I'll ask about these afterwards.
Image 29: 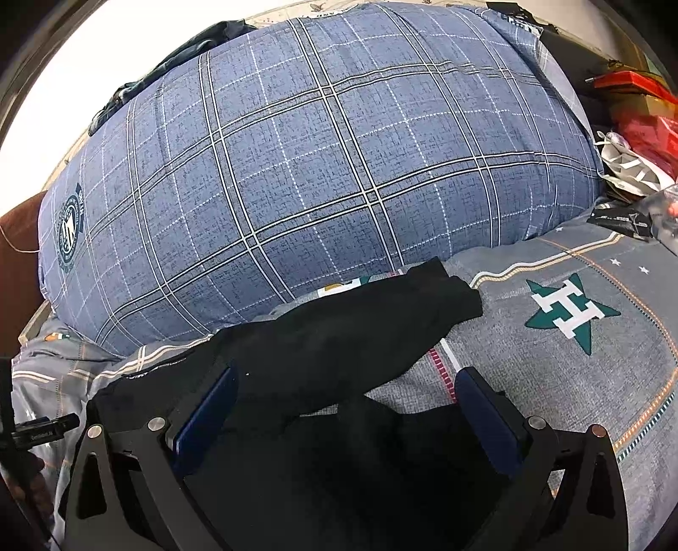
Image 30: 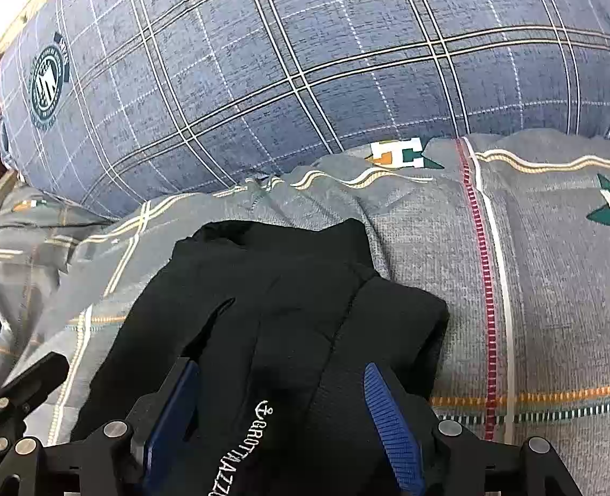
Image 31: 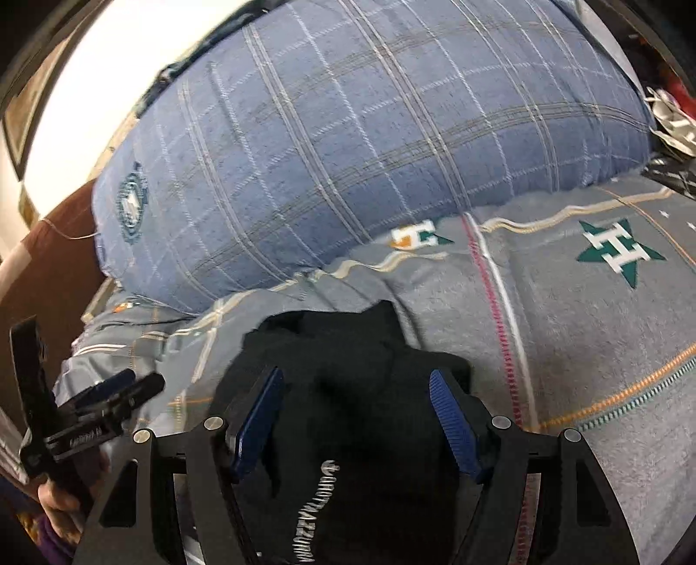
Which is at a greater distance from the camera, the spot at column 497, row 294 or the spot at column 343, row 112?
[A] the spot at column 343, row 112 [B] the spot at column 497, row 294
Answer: A
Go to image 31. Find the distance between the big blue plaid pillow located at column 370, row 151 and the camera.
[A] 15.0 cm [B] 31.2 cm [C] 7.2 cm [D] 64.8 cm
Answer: B
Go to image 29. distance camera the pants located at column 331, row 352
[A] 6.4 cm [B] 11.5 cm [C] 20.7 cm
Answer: C
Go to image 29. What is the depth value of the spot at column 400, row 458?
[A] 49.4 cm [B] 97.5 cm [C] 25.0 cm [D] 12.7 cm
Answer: D
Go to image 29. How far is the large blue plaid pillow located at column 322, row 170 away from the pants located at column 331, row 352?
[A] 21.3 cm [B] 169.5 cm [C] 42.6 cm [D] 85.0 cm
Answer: A
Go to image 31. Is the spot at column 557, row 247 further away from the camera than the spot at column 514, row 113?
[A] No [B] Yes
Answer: A
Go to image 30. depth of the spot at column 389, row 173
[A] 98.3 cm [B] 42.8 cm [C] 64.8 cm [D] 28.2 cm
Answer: D
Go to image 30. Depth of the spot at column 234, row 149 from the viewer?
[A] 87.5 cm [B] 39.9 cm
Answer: B
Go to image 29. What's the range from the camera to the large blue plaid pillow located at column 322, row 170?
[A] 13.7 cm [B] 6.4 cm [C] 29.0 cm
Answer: C
